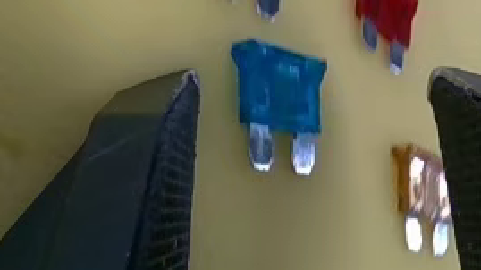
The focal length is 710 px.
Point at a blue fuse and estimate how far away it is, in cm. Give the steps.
Position in the image: (279, 83)
Opposite edges: (266, 171), (280, 48)
Apparent size = √((280 − 266)² + (171 − 48)²) = 124 px
True size ≈ 2.0 cm
Depth = focal length × true size / apparent size = 710 × 2.0 / 124 = 11.5 cm
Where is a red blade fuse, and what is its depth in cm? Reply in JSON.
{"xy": [383, 2], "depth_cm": 14.3}
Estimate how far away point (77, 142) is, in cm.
8.4
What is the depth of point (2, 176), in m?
0.08
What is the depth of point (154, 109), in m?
0.08
